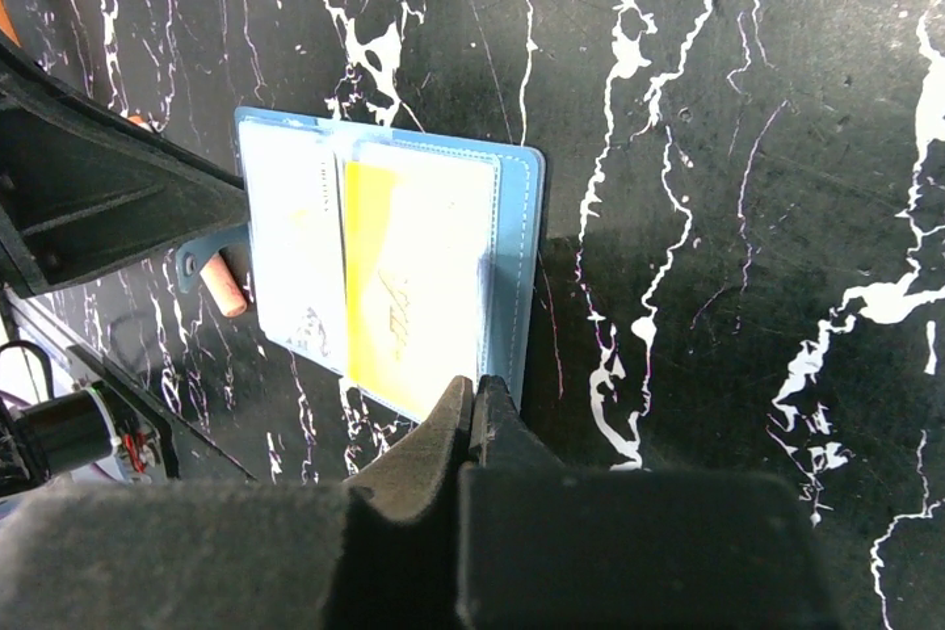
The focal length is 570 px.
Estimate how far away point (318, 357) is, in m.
0.245
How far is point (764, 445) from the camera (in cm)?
14.3
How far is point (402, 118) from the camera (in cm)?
18.9
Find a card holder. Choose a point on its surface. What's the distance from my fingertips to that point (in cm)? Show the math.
Where the fingertips would meet: pixel (476, 388), depth ≈ 14.9 cm
Card holder: pixel (395, 213), depth ≈ 19.0 cm
Forward = object depth - fingertip depth = 19.0 - 14.9 = 4.1 cm
Right of the fingertips ≈ -2.9 cm
Down from the fingertips ≈ -5.3 cm
Straight-line distance = sqrt(forward^2 + right^2 + down^2) = sqrt(4.1^2 + (-2.9)^2 + (-5.3)^2) = 7.3 cm
